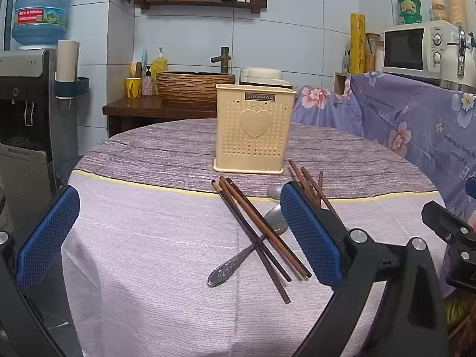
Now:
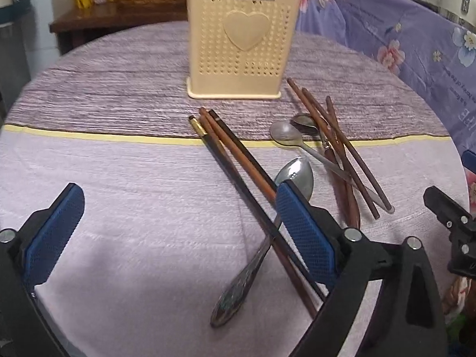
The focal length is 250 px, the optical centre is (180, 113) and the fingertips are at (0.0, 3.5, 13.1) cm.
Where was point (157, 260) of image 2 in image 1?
[179, 249]
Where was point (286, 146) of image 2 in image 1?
[277, 200]
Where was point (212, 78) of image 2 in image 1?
[231, 157]
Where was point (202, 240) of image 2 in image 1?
[210, 243]
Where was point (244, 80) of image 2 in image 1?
[254, 159]
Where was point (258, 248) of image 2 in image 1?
[245, 249]
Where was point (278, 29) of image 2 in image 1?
[278, 121]
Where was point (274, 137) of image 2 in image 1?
[270, 196]
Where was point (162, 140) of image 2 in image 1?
[192, 192]
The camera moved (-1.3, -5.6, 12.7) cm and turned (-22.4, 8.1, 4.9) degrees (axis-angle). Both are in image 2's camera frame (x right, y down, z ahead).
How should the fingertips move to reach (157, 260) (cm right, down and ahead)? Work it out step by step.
In image 1: (179, 249)
Lens distortion: significant, but it mostly cancels in the depth
Corrected for the turn = (179, 249) rotated by (22.4, -8.1, -4.9) degrees = (152, 142)
Disparity in y = 142 - 260 = -118 px
Pixels from centre = 142 - 113 = 29 px
Depth = (focal length · move down - pixels from centre · move ahead) / disparity = (250 · (-5.6) - 29 · 12.7) / (-118) = (-1400 - 368.3) / (-118) = -1768.3 / (-118) = 15.0 cm
Right of the camera ≈ -1.6 cm
Down from the camera ≈ 10.1 cm
From the fingertips = (right, down, depth) - fingertips = (-1.6, 10.1, 15.0) - (0.0, 3.5, 13.1) = (-1.6, 6.6, 1.9) cm
Is that point where the fingertips would close? no
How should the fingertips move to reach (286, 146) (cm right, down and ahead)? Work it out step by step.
In image 1: (277, 200)
Lens distortion: too large to triangulate
Depth ≈ 25.0 cm
Right of the camera ≈ 11.5 cm
Down from the camera ≈ 3.5 cm
From the fingertips = (right, down, depth) - fingertips = (11.5, 3.5, 25.0) - (0.0, 3.5, 13.1) = (11.5, 0.0, 11.9) cm
Is that point where the fingertips would close? no
